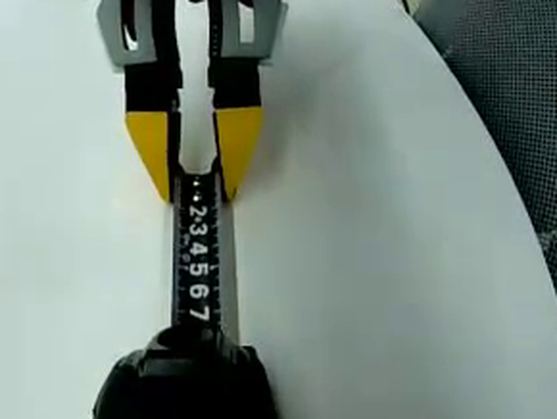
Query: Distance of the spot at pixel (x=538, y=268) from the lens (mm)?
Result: ~210 mm.
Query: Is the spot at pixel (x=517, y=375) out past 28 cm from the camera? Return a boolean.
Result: False
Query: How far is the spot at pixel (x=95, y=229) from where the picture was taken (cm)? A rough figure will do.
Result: ~19 cm.
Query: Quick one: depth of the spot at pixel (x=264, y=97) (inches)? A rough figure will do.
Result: ~10 in.
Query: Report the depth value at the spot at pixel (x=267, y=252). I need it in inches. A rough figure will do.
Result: ~8 in.
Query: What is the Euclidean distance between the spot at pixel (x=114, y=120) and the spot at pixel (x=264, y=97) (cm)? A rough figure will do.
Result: ~10 cm.
